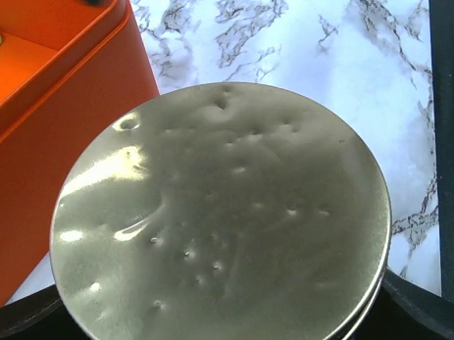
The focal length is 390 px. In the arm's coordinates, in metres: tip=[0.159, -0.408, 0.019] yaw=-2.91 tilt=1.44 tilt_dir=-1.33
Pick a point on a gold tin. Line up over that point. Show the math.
Gold tin: at (221, 229)
Where the gripper would land: (241, 258)
Offset right in the picture ≈ 0.001 m
Offset up in the picture ≈ -0.022 m, after correcting for the viewing angle (in raw pixels, the point is above the landing spot)
Picture right, in the arm's axes = (cos(yaw), sin(yaw)) = (cos(-2.91), sin(-2.91)) = (-0.973, -0.230)
Picture up, in the arm's axes = (-sin(yaw), cos(yaw)) = (0.230, -0.973)
Move = offset right × picture right + offset up × picture up = 0.001 × (-0.973, -0.230) + (-0.022) × (0.230, -0.973) = (-0.006, 0.021) m
New position = tip + move = (0.159, -0.408) + (-0.006, 0.021) = (0.153, -0.387) m
Distance to move = √((-0.006)² + 0.021²) = 0.022 m
Lined up before moving (within 0.02 m)? 0.022 ≥ 0.02, so no
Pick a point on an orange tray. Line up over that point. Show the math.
Orange tray: at (69, 69)
Where the gripper would land: (241, 258)
Offset right in the picture ≈ -0.059 m
Offset up in the picture ≈ 0.053 m
Picture right, in the arm's axes = (cos(yaw), sin(yaw)) = (cos(-2.91), sin(-2.91)) = (-0.973, -0.230)
Picture up, in the arm's axes = (-sin(yaw), cos(yaw)) = (0.230, -0.973)
Move = offset right × picture right + offset up × picture up = -0.059 × (-0.973, -0.230) + 0.053 × (0.230, -0.973) = (0.070, -0.038) m
New position = tip + move = (0.159, -0.408) + (0.070, -0.038) = (0.229, -0.446) m
Distance to move = √(0.070² + (-0.038)²) = 0.080 m
Lined up before moving (within 0.02 m)? 0.080 ≥ 0.02, so no
